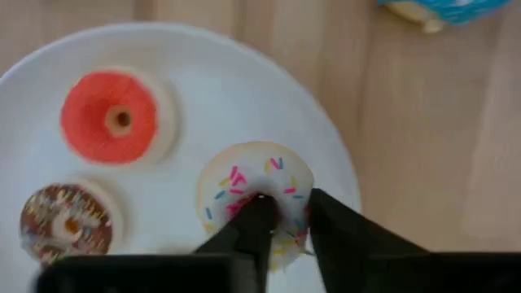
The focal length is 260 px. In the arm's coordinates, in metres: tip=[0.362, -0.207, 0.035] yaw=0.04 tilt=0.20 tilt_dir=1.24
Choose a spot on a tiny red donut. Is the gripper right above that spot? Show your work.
Tiny red donut: pixel (110, 118)
Spot straight below the gripper: (286, 195)
Offset right in the picture: about -0.080 m
Offset up in the picture: about 0.031 m
Picture right, in the arm's axes = (cos(yaw), sin(yaw)) = (cos(0.04), sin(0.04)) = (0.999, 0.040)
Picture up, in the arm's axes = (-sin(yaw), cos(yaw)) = (-0.040, 0.999)
Move = offset right * picture right + offset up * picture up = -0.080 * (0.999, 0.040) + 0.031 * (-0.040, 0.999) = (-0.081, 0.028) m
Goal = tip + move = (0.362, -0.207) + (-0.081, 0.028) = (0.281, -0.179) m
Length of the move = sqrt((-0.081)^2 + 0.028^2) = 0.086 m
Lined up (within 0.02 m)? 0.086 >= 0.02, so no
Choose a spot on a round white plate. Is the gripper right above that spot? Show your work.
Round white plate: pixel (342, 176)
Spot straight below the gripper: (286, 195)
Offset right in the picture: about 0.034 m
Offset up in the picture: about 0.000 m
Picture right, in the arm's axes = (cos(yaw), sin(yaw)) = (cos(0.04), sin(0.04)) = (0.999, 0.040)
Picture up, in the arm's axes = (-sin(yaw), cos(yaw)) = (-0.040, 0.999)
Move = offset right * picture right + offset up * picture up = 0.034 * (0.999, 0.040) + 0.000 * (-0.040, 0.999) = (0.034, 0.001) m
Goal = tip + move = (0.362, -0.207) + (0.034, 0.001) = (0.396, -0.206) m
Length of the move = sqrt(0.034^2 + 0.001^2) = 0.034 m
Lined up (within 0.02 m)? 0.034 >= 0.02, so no
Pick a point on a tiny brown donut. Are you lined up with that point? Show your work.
Tiny brown donut: pixel (67, 220)
Spot straight below the gripper: (286, 195)
Offset right in the picture: about -0.104 m
Offset up in the picture: about -0.018 m
Picture right, in the arm's axes = (cos(yaw), sin(yaw)) = (cos(0.04), sin(0.04)) = (0.999, 0.040)
Picture up, in the arm's axes = (-sin(yaw), cos(yaw)) = (-0.040, 0.999)
Move = offset right * picture right + offset up * picture up = -0.104 * (0.999, 0.040) + (-0.018) * (-0.040, 0.999) = (-0.103, -0.022) m
Goal = tip + move = (0.362, -0.207) + (-0.103, -0.022) = (0.259, -0.229) m
Length of the move = sqrt((-0.103)^2 + (-0.022)^2) = 0.105 m
Lined up (within 0.02 m)? 0.105 >= 0.02, so no
